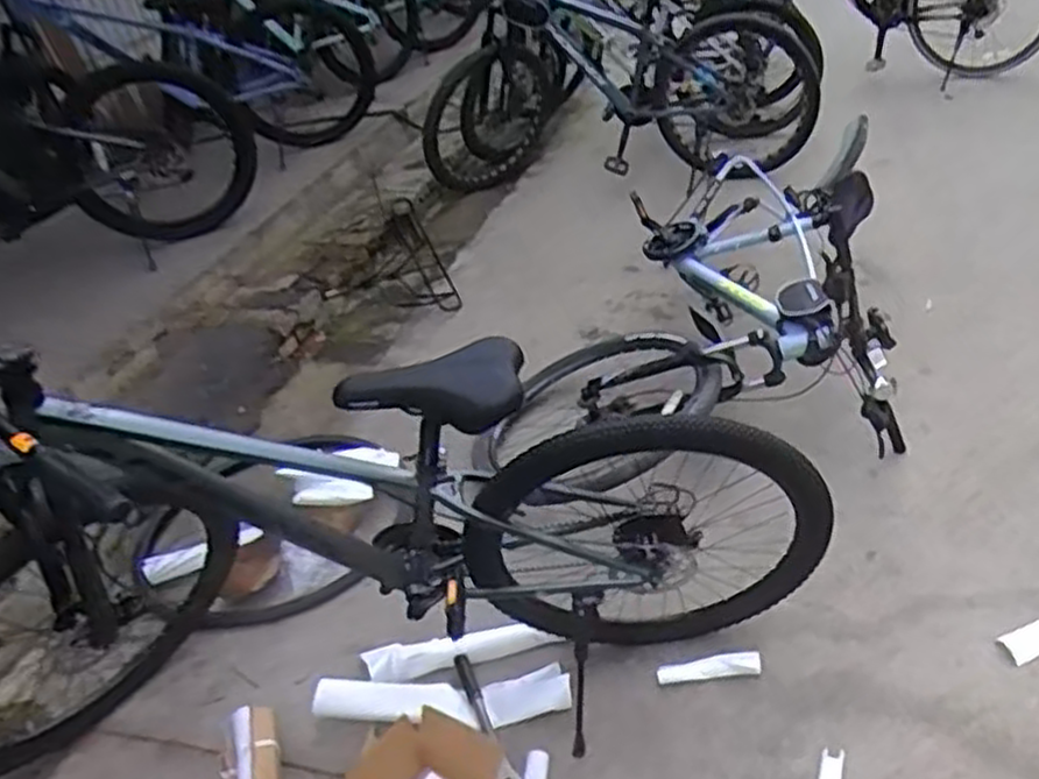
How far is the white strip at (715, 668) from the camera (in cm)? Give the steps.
Endpoints: (656, 674), (761, 662)
True size ≈ 21.4 cm
Size in pixels = √((761 - 656)² + (674 - 662)²) = 106 px
Focal length ≈ 900 px
Distance from the camera = focal length × true size / size in pixels = 900 × 21.4 / 106 = 181.7 cm
